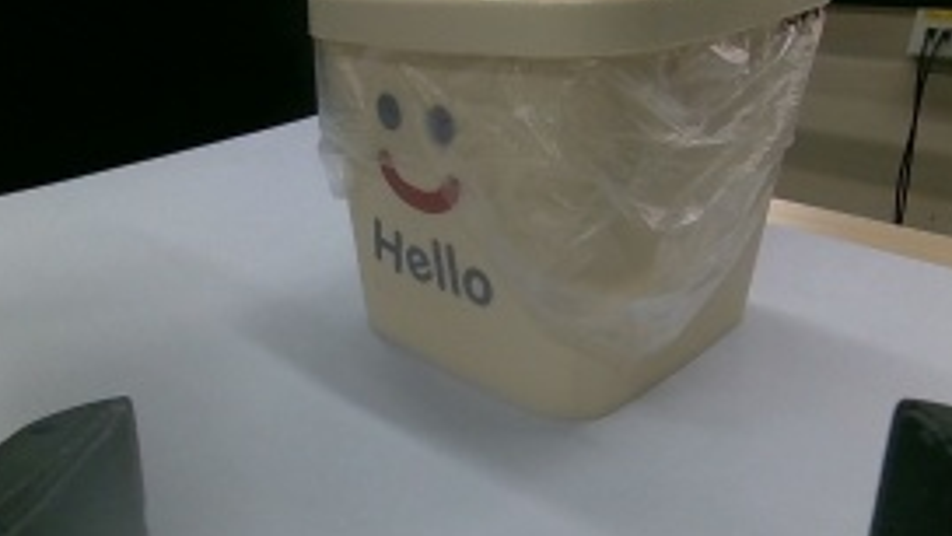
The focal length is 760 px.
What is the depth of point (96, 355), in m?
0.349
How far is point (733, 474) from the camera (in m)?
0.258
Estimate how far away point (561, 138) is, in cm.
22.9
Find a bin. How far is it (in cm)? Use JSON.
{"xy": [565, 92], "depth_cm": 22.4}
